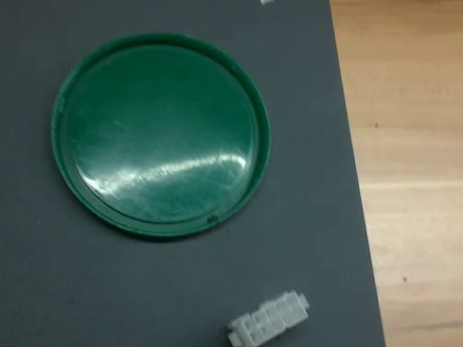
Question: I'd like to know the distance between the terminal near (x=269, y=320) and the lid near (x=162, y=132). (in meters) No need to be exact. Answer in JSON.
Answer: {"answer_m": 0.09}

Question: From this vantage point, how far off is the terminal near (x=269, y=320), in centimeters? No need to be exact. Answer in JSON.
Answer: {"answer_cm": 20}

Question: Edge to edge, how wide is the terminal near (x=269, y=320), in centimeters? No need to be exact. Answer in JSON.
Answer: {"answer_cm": 1}

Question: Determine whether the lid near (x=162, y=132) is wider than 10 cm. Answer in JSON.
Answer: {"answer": false}

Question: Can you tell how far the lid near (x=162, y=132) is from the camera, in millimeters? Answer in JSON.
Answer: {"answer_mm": 233}

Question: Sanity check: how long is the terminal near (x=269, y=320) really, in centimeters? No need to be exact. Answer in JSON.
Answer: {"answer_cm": 3}

